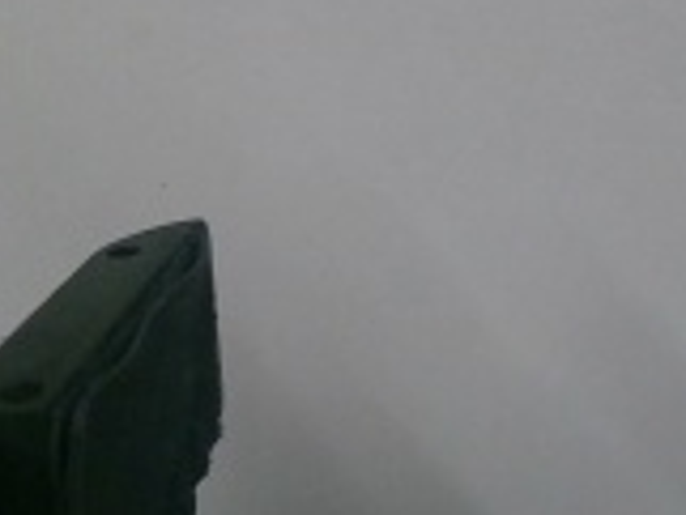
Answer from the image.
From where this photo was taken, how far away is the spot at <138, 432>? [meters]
0.077 m
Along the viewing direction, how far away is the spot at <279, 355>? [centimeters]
13.5 cm
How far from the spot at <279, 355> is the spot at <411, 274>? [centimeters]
2.6 cm
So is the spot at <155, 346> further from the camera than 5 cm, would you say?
yes
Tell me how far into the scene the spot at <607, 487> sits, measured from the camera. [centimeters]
13.4 cm
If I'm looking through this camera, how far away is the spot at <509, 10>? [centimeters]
18.7 cm
